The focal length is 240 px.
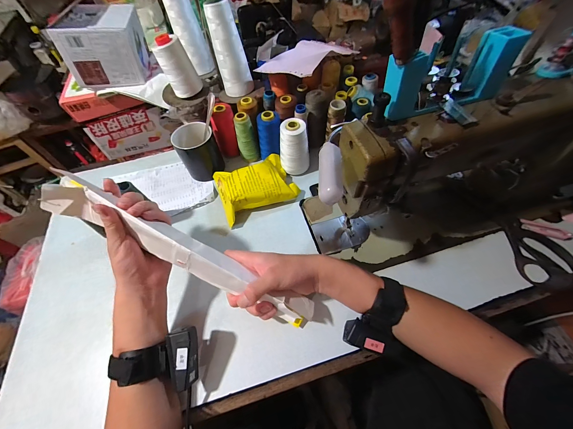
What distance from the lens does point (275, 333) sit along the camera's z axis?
358 mm

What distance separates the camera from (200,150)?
497 millimetres

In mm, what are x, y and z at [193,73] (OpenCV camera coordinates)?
(-208, -318, 543)

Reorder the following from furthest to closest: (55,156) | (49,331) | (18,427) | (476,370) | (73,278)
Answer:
(55,156)
(73,278)
(49,331)
(18,427)
(476,370)

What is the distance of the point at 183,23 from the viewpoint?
1.909 ft

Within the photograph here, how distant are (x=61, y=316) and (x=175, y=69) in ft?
1.643

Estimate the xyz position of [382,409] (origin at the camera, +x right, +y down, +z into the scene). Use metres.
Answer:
(0.202, 0.410, 0.506)

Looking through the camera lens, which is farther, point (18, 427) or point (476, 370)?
point (18, 427)

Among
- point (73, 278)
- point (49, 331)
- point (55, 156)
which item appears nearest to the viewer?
point (49, 331)

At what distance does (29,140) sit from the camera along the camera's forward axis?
4.590 ft

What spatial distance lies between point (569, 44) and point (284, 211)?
429mm

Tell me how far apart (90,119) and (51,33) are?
227 millimetres

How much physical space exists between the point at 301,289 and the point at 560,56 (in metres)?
0.421

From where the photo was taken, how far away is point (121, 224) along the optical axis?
0.292 metres

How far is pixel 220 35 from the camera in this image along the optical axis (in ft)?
1.573

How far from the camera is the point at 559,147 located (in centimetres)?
32.3

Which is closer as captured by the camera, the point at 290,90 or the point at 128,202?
the point at 128,202

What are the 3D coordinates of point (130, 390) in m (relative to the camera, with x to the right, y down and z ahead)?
(-0.177, 0.200, 0.273)

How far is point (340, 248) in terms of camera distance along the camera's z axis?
42.7cm

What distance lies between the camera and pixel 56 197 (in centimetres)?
27.8

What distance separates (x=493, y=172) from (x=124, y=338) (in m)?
0.588

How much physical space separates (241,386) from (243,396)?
1.6 cm

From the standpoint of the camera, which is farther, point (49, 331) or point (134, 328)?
point (49, 331)
